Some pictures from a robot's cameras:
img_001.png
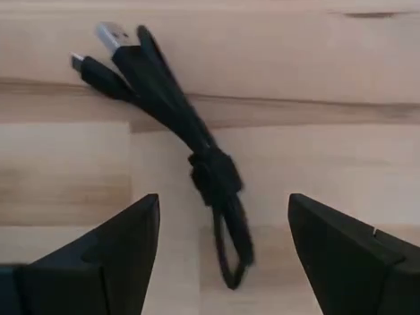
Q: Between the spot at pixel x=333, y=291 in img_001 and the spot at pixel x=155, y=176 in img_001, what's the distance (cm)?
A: 8.0 cm
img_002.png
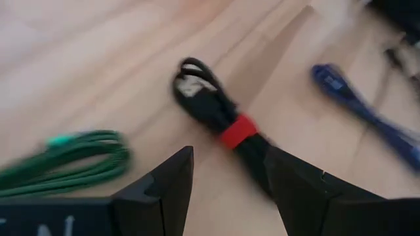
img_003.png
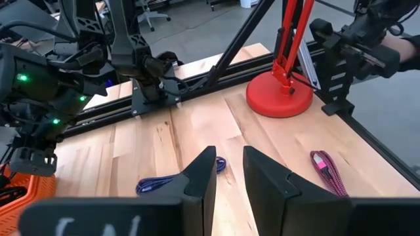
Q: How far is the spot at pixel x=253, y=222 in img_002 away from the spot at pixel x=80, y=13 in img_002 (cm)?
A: 22.1 cm
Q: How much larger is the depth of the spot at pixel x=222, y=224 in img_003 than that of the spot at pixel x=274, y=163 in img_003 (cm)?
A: 23.8 cm
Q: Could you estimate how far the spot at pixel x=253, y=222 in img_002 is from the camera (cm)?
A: 15.9 cm
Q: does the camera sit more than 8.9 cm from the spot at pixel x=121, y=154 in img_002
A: yes
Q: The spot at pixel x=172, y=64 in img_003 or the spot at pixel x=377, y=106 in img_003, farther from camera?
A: the spot at pixel x=377, y=106 in img_003
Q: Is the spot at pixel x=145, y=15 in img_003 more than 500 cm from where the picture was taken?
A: no
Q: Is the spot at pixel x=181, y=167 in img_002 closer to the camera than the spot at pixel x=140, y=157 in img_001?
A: yes
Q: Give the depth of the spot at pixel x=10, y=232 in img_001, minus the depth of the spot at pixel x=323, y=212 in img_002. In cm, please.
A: 6.8 cm
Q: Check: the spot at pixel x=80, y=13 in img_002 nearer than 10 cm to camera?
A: no
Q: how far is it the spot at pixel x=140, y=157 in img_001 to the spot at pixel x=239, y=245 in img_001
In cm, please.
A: 5.7 cm
